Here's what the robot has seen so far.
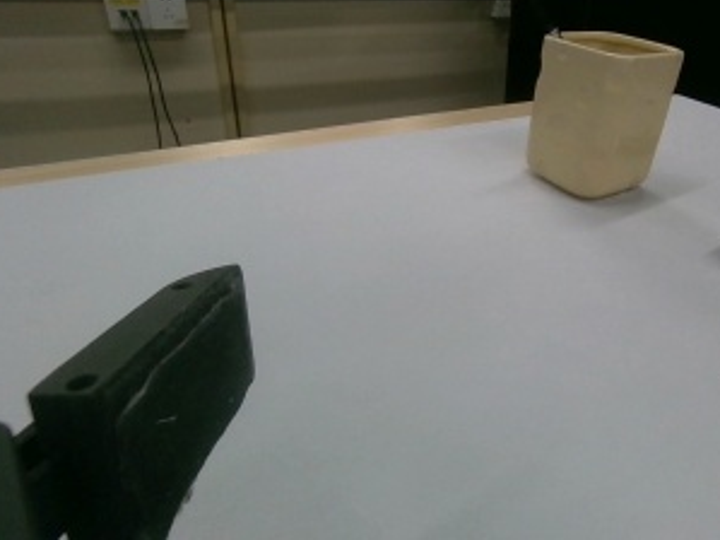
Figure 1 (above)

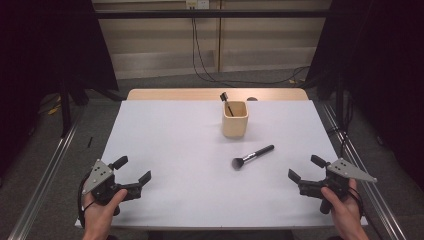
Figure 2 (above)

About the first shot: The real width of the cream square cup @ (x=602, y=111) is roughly 0.10 meters.
